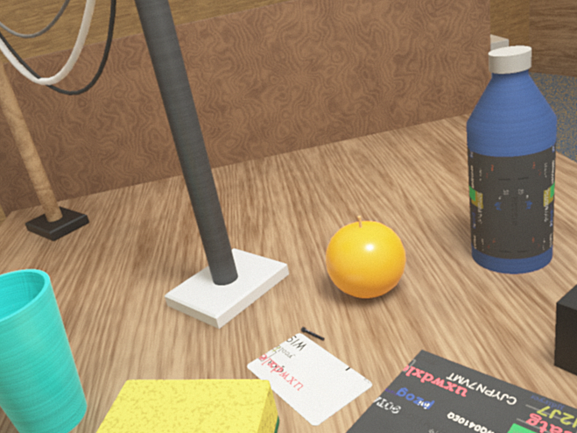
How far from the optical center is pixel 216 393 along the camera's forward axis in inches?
14.08

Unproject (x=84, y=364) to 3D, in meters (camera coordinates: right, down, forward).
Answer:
(-0.176, 0.127, 0.472)

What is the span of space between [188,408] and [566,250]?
355 mm

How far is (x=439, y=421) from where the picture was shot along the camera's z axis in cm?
33.4

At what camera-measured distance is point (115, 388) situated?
437 mm

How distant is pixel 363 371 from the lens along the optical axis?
408 mm

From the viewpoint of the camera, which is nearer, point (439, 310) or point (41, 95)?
point (439, 310)

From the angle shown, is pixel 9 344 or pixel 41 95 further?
pixel 41 95

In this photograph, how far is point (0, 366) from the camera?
356 mm

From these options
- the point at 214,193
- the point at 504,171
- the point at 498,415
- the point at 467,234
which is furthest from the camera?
the point at 467,234

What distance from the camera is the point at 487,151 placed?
1.460 feet

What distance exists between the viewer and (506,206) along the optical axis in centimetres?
45.7

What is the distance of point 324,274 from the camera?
53.4 cm

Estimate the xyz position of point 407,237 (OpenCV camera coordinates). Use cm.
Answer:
(12.1, 2.1, 57.0)

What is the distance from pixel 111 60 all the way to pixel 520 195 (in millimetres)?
583

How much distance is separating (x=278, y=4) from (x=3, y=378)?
0.603 meters

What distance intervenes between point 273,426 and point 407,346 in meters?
0.124
